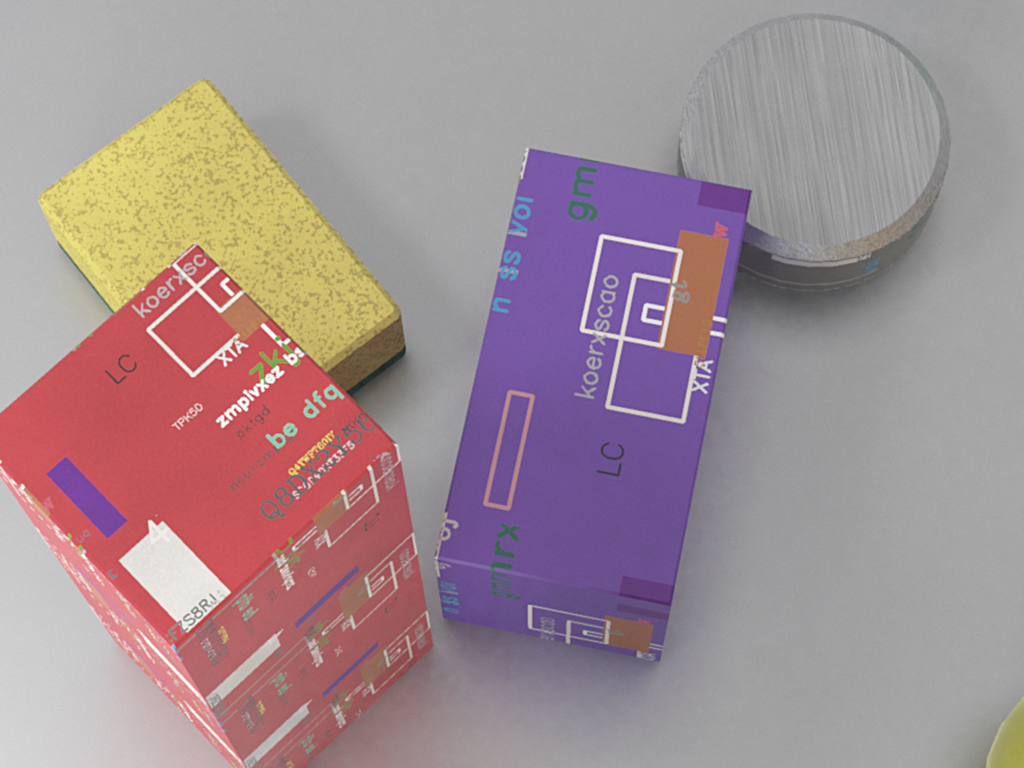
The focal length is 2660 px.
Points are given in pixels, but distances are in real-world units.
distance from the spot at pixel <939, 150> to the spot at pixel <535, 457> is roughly 17.4 centimeters
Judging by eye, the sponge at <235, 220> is 82.4 centimeters from the camera.
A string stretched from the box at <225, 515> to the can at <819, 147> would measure 29.5 centimeters.
